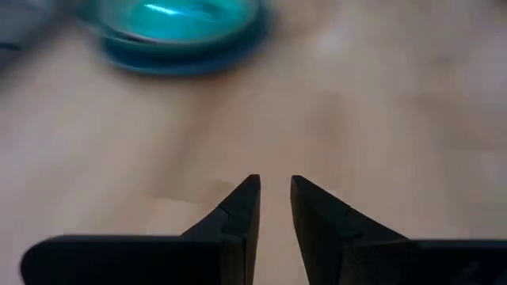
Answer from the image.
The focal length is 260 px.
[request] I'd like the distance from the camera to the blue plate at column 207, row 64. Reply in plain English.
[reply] The distance from the camera to the blue plate at column 207, row 64 comes out to 0.305 meters.
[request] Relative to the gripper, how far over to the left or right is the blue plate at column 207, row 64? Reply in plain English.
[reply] Compared with the fingertips, the blue plate at column 207, row 64 sits off to the side by 0.068 meters left.
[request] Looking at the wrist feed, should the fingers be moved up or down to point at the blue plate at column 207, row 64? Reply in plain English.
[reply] In the wrist camera image, pointing straight at the blue plate at column 207, row 64 requires the gripper to move up.
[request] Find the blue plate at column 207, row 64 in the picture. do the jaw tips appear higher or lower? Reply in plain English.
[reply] The jaw tips are lower in the picture.
